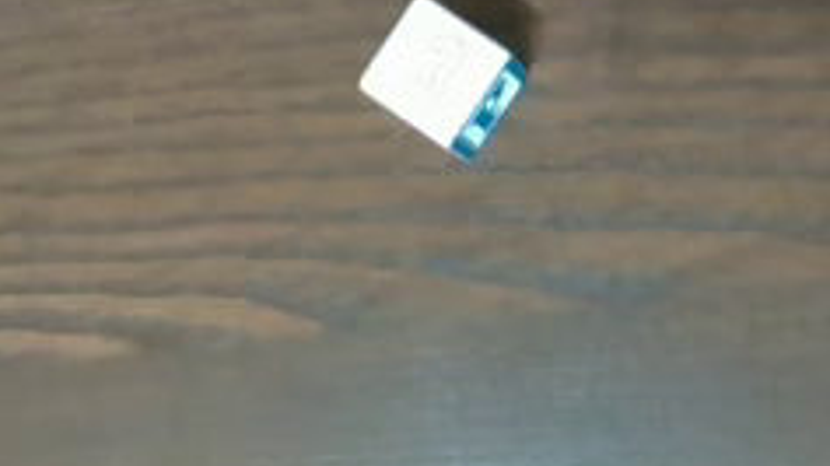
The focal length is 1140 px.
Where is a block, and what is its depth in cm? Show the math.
Location: (443, 75)
Opposite edges: (386, 39), (500, 115)
Size in pixels = √((500 − 386)² + (115 − 39)²) = 137 px
Actual size ≈ 3.6 cm
Distance = focal length × actual size / size in pixels = 1140 × 3.6 / 137 = 30.0 cm
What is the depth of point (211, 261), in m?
0.34
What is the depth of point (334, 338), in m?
0.34
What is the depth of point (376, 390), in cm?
33.2
